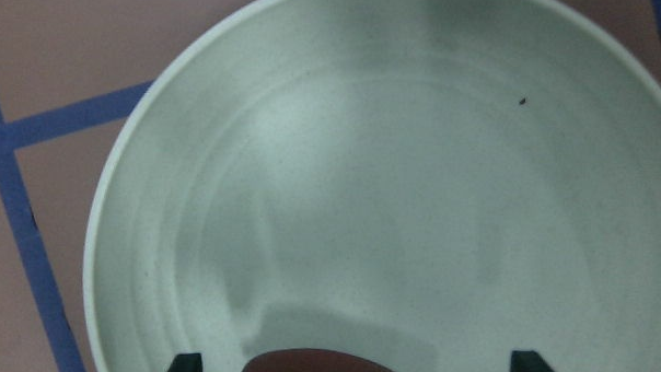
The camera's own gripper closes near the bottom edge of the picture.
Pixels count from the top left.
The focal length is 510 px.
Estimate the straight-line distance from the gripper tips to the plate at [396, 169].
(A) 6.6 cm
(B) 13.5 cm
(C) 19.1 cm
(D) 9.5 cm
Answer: (A)
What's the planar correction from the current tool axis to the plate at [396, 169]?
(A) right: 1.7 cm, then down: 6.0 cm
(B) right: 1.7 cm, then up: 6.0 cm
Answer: (B)
